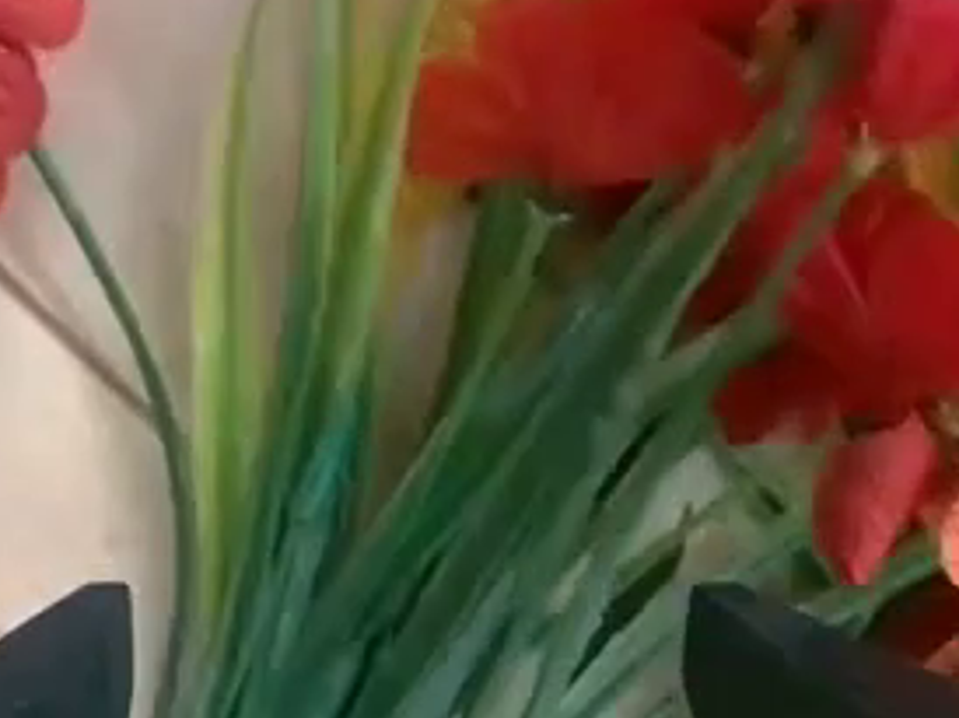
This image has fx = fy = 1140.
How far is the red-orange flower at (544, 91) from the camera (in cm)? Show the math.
Real size ≈ 3.7 cm
Edge pixels: (418, 91), (743, 91)
Apparent size = 743 - 418 = 325 px
Distance from the camera = focal length · real size / apparent size = 1140 · 3.7 / 325 = 13.0 cm
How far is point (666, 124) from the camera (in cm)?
11.8
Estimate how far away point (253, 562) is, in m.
0.142
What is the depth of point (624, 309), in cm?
12.5
